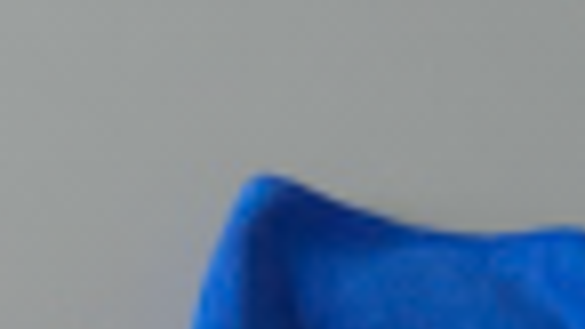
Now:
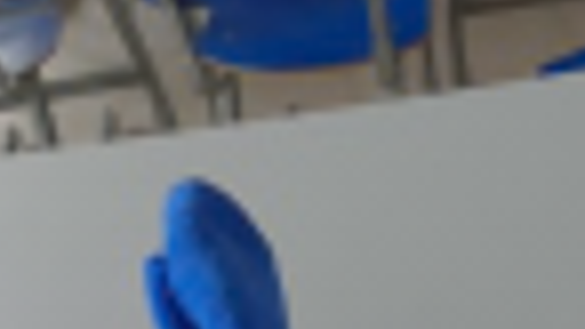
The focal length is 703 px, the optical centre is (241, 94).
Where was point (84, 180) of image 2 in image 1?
out of view
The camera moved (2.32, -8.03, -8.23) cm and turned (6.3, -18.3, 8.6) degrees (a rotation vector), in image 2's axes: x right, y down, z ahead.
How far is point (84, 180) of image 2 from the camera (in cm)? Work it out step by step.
Match in image 1: out of view, so can't triangulate
Depth ≈ 48.7 cm
